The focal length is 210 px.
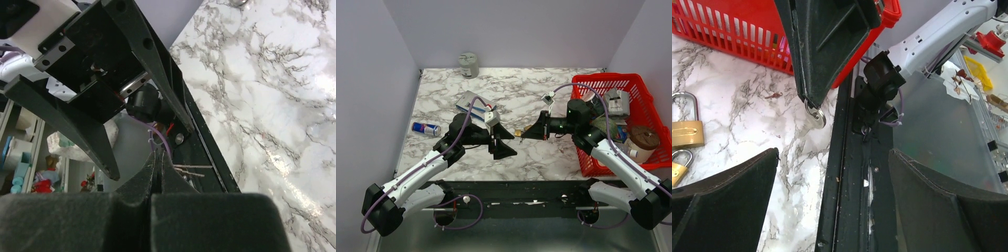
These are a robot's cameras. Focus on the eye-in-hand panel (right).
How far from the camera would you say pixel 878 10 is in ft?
0.519

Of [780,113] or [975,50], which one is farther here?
[975,50]

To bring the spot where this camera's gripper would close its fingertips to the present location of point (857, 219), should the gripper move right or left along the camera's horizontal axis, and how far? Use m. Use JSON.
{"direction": "right", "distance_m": 0.037}

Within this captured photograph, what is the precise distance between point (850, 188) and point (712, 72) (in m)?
0.376

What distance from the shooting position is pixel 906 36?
689 millimetres

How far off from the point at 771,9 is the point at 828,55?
11.06 inches

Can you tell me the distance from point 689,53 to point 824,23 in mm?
430

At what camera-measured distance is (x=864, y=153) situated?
1.544 ft

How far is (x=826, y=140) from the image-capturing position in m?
0.449

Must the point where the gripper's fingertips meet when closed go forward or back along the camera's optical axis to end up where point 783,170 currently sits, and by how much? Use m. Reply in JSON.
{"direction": "forward", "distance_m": 0.230}

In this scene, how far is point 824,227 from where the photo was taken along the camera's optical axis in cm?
35.9

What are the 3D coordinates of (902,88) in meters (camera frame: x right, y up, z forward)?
(0.197, 0.130, 0.665)

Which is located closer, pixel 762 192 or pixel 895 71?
pixel 762 192

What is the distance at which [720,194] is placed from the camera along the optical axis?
0.080 meters

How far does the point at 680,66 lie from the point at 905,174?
48.5 cm

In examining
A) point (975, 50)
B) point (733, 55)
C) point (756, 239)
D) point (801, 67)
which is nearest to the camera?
point (756, 239)

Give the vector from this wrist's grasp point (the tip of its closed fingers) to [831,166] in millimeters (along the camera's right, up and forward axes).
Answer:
(-13, -59, 278)

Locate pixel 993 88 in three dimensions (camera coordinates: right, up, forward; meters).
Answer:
(1.916, 0.498, 2.561)

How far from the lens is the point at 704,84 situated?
406 mm

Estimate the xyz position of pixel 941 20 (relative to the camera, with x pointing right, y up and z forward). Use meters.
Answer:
(0.189, 0.204, 0.384)

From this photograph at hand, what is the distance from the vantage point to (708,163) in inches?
13.21

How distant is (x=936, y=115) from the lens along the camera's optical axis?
660 millimetres

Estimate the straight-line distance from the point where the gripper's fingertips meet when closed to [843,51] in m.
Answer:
0.080

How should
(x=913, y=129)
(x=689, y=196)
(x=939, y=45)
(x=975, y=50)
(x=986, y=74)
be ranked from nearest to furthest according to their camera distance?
1. (x=689, y=196)
2. (x=939, y=45)
3. (x=913, y=129)
4. (x=975, y=50)
5. (x=986, y=74)

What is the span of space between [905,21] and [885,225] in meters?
0.600

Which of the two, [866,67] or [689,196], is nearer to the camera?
[689,196]

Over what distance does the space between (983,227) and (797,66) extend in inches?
4.96
